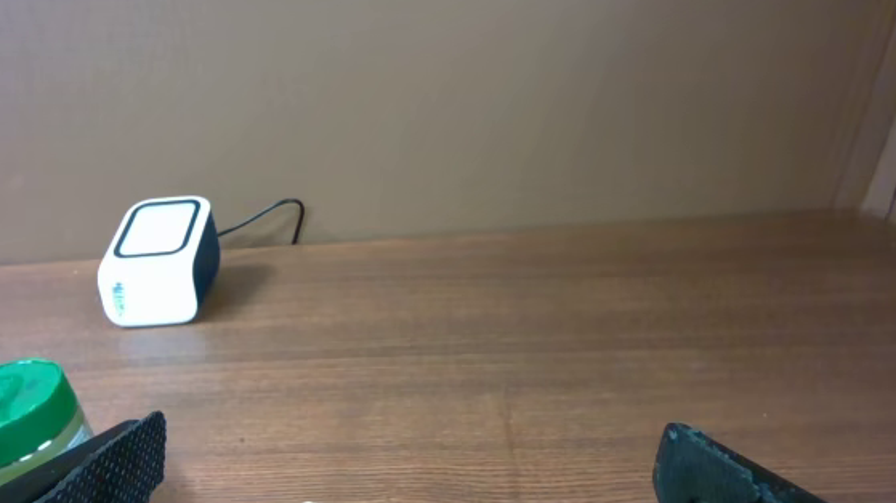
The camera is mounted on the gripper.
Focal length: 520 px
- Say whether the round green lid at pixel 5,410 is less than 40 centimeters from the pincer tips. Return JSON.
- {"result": true}
